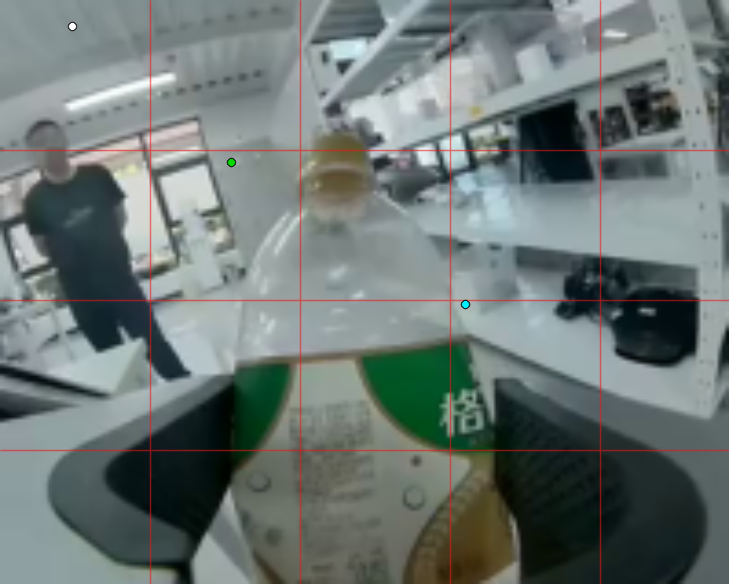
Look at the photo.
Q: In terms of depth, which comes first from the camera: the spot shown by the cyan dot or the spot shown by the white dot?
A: spot shown by the cyan dot
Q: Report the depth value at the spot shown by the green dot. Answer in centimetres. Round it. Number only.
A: 427
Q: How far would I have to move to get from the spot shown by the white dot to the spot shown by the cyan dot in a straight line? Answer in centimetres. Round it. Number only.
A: 349
